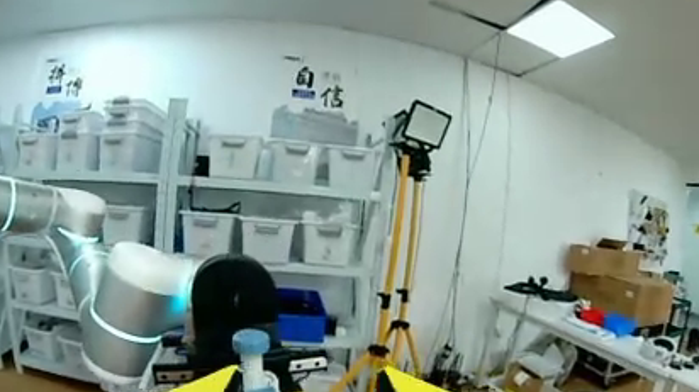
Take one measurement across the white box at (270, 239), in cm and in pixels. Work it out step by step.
Real size ≈ 24.2 cm
Edge pixels: (243, 238), (291, 241)
Apparent size = √((291 − 243)² + (241 − 238)²) = 48 px
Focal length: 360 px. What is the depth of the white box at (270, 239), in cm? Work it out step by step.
Depth = focal length × real size / apparent size = 360 × 24.2 / 48 = 181.5 cm
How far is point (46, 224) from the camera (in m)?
0.551
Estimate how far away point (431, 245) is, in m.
2.547
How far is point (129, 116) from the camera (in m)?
1.721
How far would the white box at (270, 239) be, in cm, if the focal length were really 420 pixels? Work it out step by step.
Depth = focal length × real size / apparent size = 420 × 24.2 / 48 = 211.8 cm
